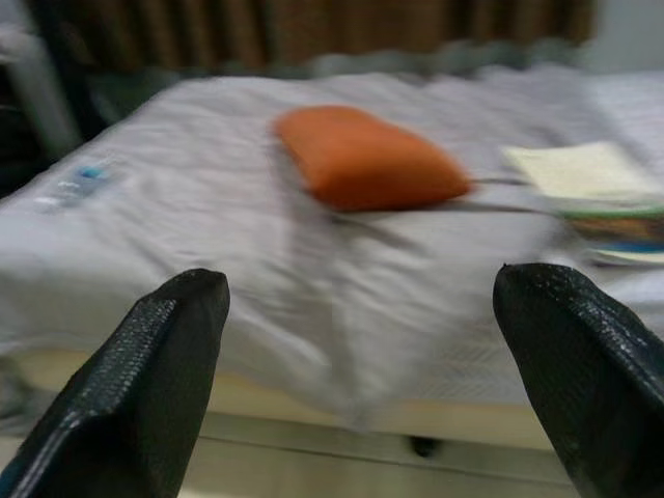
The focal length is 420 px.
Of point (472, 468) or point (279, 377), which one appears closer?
point (279, 377)

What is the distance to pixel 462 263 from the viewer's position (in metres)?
0.54

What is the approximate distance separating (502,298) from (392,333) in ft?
1.44

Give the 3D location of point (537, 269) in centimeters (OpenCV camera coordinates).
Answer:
(4.3, 0.4, 8.7)

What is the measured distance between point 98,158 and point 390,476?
950 mm

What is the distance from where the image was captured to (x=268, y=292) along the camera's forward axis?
23.81 inches

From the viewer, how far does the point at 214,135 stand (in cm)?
102.6

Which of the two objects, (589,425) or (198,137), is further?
(198,137)

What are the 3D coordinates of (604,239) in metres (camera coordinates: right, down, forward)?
(0.388, -0.015, 0.594)

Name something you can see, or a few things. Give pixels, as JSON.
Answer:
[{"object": "pillow", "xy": [363, 156]}]

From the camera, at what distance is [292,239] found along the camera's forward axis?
654mm

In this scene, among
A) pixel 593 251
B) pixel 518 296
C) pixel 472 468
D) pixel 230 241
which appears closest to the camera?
pixel 518 296

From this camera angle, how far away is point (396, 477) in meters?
0.81

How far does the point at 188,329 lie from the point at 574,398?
0.224ft

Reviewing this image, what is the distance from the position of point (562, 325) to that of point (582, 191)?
2.344 feet

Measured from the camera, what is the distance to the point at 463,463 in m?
0.82

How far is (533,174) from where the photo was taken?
0.70 meters

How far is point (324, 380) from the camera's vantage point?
0.62 meters
